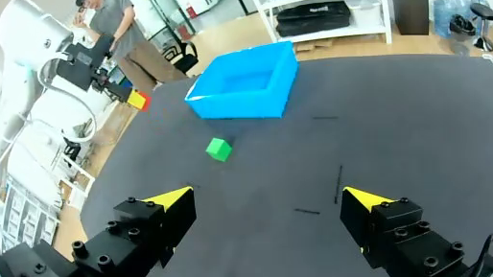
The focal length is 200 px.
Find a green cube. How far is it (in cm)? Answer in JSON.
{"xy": [219, 148], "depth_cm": 35.7}
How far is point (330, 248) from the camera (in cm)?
20.7
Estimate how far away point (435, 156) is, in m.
0.22
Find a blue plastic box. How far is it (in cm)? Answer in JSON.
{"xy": [233, 106], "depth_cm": 39.7}
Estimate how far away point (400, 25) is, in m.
1.44
